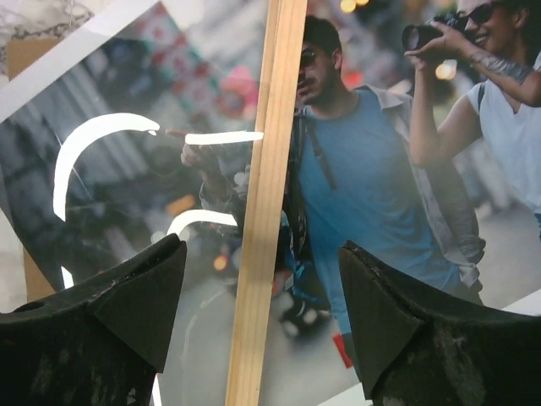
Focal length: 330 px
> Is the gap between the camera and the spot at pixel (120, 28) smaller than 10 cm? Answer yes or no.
no
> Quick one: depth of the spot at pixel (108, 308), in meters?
0.078 m
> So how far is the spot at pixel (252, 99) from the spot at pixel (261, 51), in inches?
1.1 in
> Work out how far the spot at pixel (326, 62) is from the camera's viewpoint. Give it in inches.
7.5 in
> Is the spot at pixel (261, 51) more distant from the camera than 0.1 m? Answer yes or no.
yes
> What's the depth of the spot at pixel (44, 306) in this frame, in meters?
0.077 m
